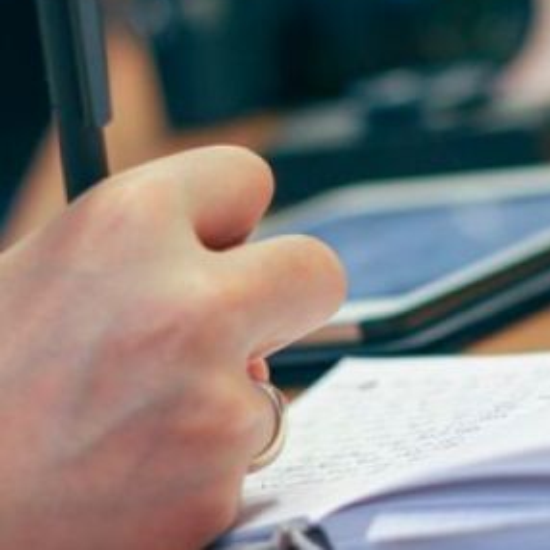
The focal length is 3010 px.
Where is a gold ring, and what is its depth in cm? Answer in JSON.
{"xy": [277, 429], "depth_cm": 67.7}
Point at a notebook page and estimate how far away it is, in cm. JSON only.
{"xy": [408, 422], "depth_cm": 72.2}
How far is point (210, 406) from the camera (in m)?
0.65
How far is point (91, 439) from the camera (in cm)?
65.1
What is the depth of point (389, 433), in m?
0.72
